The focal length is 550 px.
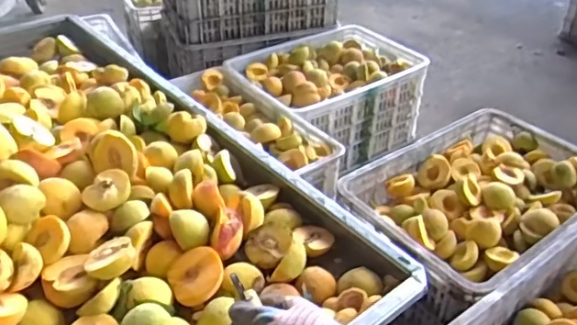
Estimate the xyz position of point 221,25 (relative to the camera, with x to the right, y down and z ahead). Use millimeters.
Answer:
(-199, -410, 1629)

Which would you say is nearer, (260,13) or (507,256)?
(507,256)

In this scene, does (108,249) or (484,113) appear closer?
(108,249)

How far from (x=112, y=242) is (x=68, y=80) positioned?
0.50 meters

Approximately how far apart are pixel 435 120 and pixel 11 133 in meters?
1.55

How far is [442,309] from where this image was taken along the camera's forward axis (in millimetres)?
972

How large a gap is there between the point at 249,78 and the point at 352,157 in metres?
0.38

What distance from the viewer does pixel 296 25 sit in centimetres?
173.9

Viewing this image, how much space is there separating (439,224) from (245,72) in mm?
747

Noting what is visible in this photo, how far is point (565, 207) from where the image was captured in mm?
1101

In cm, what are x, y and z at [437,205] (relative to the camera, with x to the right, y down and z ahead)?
(30.9, 8.8, 113.0)

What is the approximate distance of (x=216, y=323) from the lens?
0.63m

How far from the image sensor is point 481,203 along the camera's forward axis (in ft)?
3.66

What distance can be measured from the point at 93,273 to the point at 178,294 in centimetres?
10.4

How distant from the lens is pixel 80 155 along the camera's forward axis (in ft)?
2.74

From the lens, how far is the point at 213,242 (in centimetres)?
71.7

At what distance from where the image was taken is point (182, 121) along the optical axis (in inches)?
35.09

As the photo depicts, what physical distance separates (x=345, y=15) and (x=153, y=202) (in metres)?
2.12

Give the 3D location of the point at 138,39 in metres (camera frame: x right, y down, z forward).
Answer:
(-0.541, -0.448, 1.976)

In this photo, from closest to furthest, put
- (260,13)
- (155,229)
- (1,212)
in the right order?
1. (1,212)
2. (155,229)
3. (260,13)

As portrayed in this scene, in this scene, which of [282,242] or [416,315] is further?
[416,315]

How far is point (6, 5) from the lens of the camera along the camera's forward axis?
2.30 metres

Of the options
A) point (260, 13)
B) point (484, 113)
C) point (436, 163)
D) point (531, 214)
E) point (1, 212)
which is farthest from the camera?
point (260, 13)
